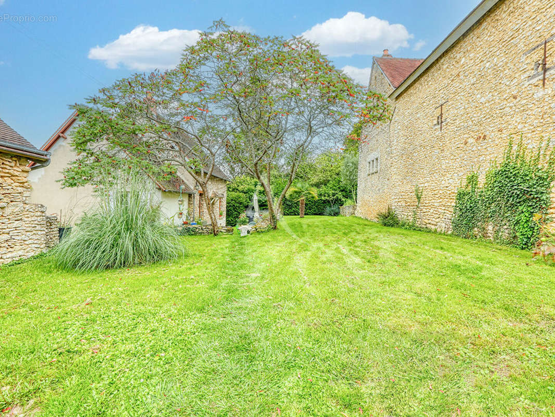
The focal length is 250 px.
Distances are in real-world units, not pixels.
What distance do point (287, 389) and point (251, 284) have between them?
2.31 meters

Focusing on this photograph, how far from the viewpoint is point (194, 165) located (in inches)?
350

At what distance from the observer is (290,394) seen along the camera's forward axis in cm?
162

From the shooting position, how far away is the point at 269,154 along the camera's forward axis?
32.7 feet

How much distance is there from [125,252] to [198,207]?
10.6m

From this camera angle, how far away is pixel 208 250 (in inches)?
264

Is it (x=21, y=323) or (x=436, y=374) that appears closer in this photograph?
(x=436, y=374)

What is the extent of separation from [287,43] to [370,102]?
128 inches

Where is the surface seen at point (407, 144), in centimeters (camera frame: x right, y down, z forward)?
(573, -283, 1102)

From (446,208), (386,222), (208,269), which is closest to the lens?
(208,269)

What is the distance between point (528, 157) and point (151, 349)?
7.71 m

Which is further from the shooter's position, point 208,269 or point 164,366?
point 208,269

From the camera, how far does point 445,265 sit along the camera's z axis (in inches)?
175

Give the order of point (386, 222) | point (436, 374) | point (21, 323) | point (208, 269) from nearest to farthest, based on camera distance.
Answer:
point (436, 374) < point (21, 323) < point (208, 269) < point (386, 222)

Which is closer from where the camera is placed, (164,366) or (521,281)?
(164,366)

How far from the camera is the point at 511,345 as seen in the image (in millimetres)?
2063

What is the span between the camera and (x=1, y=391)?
1655 mm

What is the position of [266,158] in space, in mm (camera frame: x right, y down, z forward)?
(-455, -2018, 10120)

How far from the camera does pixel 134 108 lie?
27.1 feet

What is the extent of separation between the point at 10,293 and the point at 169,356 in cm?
328

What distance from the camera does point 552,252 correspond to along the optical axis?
428cm

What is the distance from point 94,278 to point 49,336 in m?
2.14

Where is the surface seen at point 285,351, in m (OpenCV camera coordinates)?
(0.06, 1.18, 2.06)
